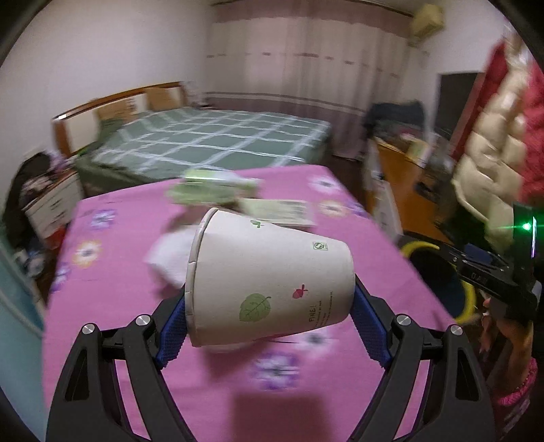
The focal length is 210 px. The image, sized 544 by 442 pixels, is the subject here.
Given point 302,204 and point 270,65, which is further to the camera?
point 270,65

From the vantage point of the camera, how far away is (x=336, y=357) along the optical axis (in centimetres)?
19.1

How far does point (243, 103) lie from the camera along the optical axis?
110.60 inches

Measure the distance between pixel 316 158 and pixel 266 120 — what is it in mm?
875

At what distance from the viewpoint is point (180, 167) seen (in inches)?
36.64

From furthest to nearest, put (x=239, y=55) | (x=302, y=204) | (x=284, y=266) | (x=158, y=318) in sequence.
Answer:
(x=239, y=55) → (x=302, y=204) → (x=284, y=266) → (x=158, y=318)

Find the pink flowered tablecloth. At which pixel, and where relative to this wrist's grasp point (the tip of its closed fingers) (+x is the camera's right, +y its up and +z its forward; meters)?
(112, 295), offset (-0.221, -0.067, 0.090)

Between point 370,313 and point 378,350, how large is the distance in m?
0.019

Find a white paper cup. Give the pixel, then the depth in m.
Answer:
(268, 275), 0.096 m

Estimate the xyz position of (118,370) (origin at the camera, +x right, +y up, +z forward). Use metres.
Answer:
(-0.172, -0.167, 0.145)

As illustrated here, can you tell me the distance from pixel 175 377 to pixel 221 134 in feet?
5.057

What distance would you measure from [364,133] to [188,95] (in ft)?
8.293

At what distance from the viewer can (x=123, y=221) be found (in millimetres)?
333

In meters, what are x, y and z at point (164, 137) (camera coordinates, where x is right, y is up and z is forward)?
(-0.827, 0.685, 1.403)

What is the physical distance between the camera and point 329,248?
110 millimetres

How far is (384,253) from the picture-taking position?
0.324m

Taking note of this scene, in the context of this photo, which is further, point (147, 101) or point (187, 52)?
point (187, 52)

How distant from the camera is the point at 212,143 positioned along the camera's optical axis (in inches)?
48.99

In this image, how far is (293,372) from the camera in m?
0.178
